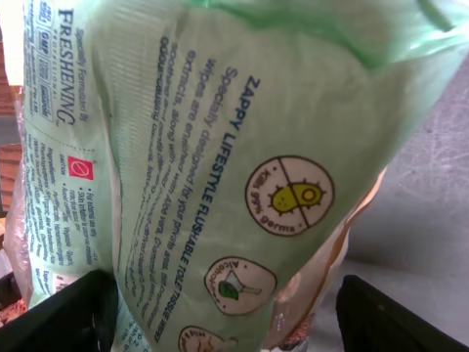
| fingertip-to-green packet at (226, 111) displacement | 0.1 centimetres right, 5.8 centimetres up, 1.5 centimetres back |
